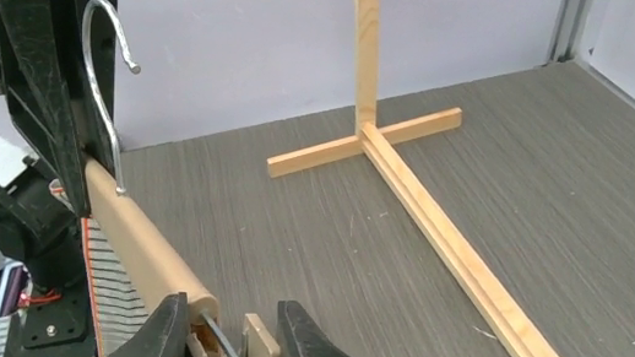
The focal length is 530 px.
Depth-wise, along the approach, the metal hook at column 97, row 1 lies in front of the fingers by 16 cm.
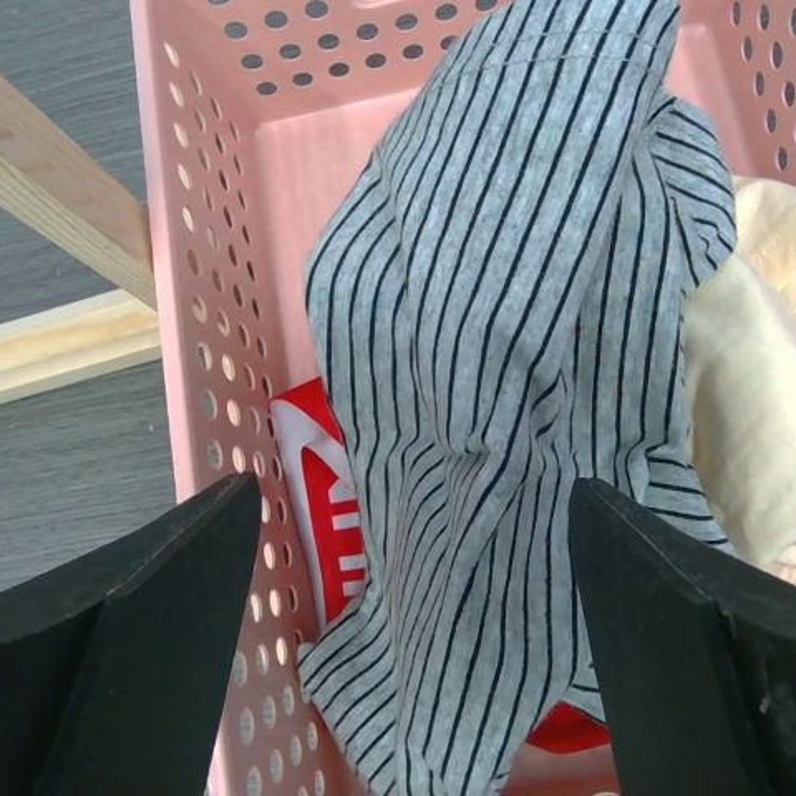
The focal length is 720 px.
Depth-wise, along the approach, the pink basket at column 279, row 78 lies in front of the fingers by 19 cm.
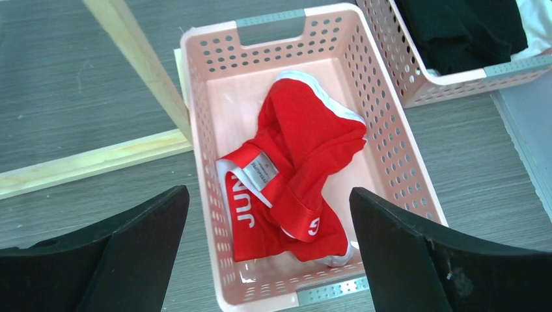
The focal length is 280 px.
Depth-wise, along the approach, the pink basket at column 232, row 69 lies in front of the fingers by 25 cm.
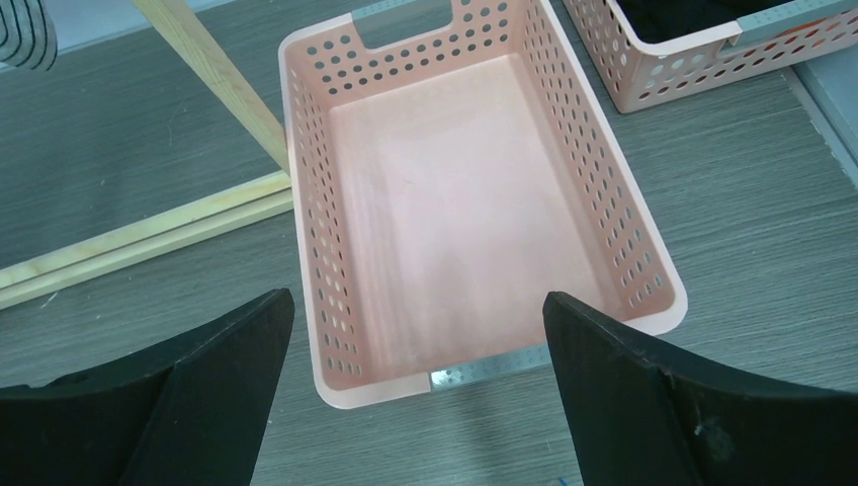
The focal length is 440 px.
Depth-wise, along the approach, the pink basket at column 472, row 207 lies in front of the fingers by 18 cm.
